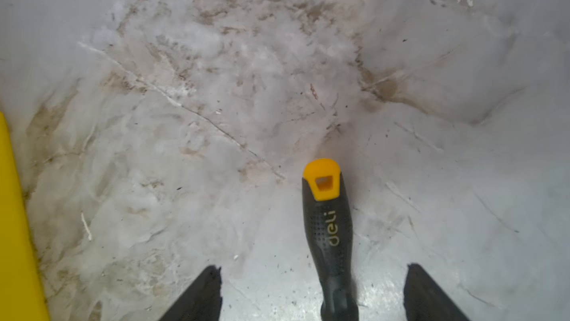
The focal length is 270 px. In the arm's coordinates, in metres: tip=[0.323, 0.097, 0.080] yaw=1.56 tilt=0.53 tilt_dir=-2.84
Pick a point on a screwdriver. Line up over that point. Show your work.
Screwdriver: at (325, 200)
Going straight down, the gripper lands at: (324, 235)
Error right in the picture ≈ 0.000 m
Error up in the picture ≈ 0.017 m
Picture right, in the arm's axes = (cos(yaw), sin(yaw)) = (cos(1.56), sin(1.56)) = (0.011, 1.000)
Picture up, in the arm's axes = (-sin(yaw), cos(yaw)) = (-1.000, 0.011)
Move = error right · picture right + error up · picture up = 0.000 · (0.011, 1.000) + 0.017 · (-1.000, 0.011) = (-0.017, 0.000) m
New position = tip + move = (0.323, 0.097) + (-0.017, 0.000) = (0.306, 0.097) m
Distance to move = √((-0.017)² + 0.000²) = 0.017 m
Lined up to begin with (within 0.02 m)? 0.017 < 0.02, so yes
